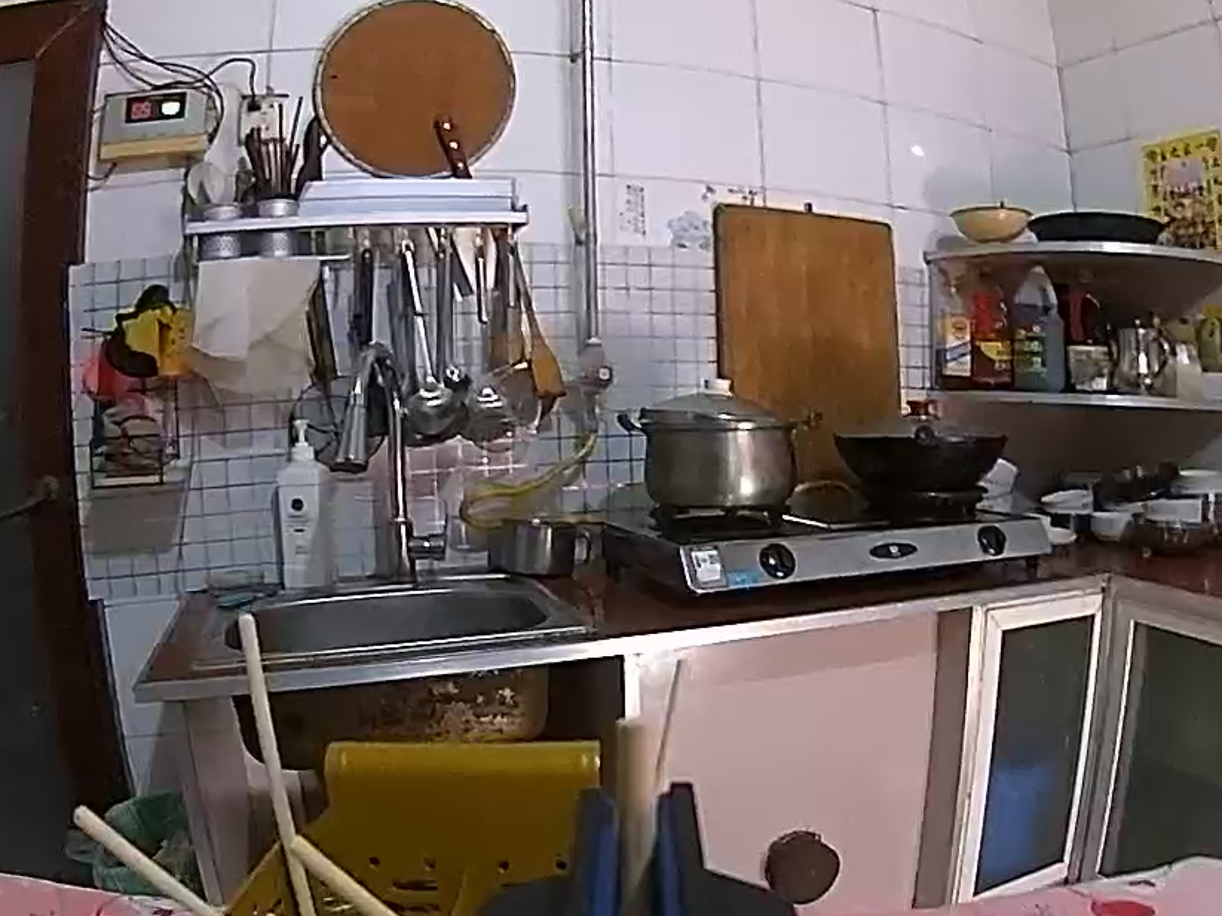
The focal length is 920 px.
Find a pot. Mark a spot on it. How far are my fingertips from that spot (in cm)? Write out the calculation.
Where the fingertips would meet: pixel (637, 824), depth ≈ 12.9 cm
Pot: pixel (713, 452), depth ≈ 138.1 cm
Forward = object depth - fingertip depth = 138.1 - 12.9 = 125.2 cm
Right of the fingertips ≈ 12.6 cm
Down from the fingertips ≈ -21.9 cm
Straight-line distance = √(forward² + right² + down²) = √(125.2² + 12.6² + (-21.9)²) = 127.7 cm
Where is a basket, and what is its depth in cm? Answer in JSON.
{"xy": [432, 827], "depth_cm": 33.4}
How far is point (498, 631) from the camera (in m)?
1.21
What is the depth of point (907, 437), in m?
1.48
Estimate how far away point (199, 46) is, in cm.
133.5
